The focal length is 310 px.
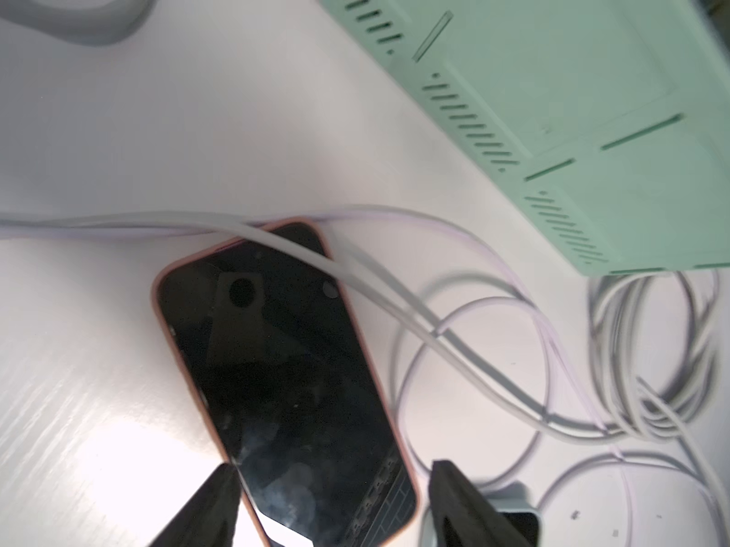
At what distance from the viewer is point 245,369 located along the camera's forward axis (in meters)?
0.122

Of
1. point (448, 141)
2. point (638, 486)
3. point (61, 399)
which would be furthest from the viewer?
point (638, 486)

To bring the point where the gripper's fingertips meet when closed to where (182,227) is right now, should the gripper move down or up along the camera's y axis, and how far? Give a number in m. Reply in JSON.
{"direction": "up", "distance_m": 0.073}

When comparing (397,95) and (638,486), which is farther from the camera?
(638,486)

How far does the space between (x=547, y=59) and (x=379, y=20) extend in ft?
0.227

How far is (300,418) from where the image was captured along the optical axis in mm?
131

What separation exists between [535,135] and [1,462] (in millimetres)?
240

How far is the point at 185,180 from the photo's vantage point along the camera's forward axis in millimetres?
119

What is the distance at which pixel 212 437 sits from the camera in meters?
0.117

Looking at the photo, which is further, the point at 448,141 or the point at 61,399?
the point at 448,141

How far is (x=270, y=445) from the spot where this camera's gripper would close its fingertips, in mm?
48

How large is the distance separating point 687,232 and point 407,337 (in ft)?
0.414

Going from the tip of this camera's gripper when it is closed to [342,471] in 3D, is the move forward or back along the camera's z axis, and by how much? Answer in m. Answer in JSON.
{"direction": "forward", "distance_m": 0.046}

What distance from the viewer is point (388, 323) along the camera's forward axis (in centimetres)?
15.4

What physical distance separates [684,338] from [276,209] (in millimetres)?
307

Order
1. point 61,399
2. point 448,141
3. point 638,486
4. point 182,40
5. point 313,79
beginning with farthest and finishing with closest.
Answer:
point 638,486, point 448,141, point 313,79, point 182,40, point 61,399

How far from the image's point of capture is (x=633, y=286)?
216 millimetres

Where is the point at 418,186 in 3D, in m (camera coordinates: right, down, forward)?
(0.026, -0.041, 0.163)

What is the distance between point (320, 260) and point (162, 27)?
106 millimetres

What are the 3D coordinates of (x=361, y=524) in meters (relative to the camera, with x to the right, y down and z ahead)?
(-0.002, 0.112, 0.140)

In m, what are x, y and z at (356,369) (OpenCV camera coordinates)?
(-0.005, 0.043, 0.142)

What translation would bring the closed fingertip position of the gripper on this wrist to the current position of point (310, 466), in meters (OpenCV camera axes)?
(-0.016, 0.025, 0.040)

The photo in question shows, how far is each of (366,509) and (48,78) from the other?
21.0cm

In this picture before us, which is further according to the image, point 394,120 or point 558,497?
point 558,497

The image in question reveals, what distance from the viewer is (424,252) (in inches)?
6.43

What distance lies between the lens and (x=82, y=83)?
0.106 m

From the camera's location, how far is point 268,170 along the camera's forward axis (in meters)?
0.133
